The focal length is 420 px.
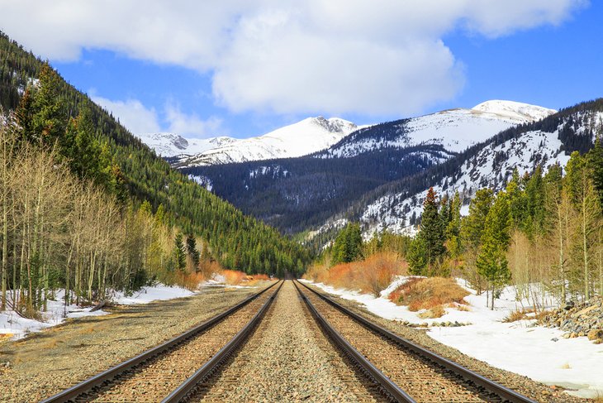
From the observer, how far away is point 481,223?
172 ft

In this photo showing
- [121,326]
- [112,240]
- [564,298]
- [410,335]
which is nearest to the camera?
[410,335]

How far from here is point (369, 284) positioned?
4078cm

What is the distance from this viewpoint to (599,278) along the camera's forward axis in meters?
30.8

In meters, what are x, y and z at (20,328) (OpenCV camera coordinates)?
(-10.90, 4.93, 16.16)

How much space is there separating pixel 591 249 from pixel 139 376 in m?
32.0

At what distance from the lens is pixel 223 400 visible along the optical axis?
7027 mm

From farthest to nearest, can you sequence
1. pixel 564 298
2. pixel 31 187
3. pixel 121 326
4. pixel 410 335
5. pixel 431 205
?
pixel 431 205
pixel 564 298
pixel 31 187
pixel 121 326
pixel 410 335

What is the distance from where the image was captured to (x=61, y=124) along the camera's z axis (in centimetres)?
3453

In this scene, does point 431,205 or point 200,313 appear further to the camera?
point 431,205

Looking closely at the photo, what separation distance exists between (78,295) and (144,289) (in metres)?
15.7

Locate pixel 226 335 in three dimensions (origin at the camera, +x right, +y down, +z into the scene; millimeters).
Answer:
(-2508, 4489, 13992)

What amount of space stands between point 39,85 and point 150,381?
37752mm

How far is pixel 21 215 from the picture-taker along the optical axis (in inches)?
832

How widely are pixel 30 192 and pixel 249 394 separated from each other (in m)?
19.1

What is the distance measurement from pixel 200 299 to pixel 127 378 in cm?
2730

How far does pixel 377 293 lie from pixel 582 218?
57.8ft

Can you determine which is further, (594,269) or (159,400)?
(594,269)

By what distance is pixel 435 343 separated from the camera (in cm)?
1377

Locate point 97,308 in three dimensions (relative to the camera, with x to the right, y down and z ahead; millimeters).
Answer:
(-12047, 6279, 24578)

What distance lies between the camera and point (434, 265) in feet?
187

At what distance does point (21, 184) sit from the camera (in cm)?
2078

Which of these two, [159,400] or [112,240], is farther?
[112,240]
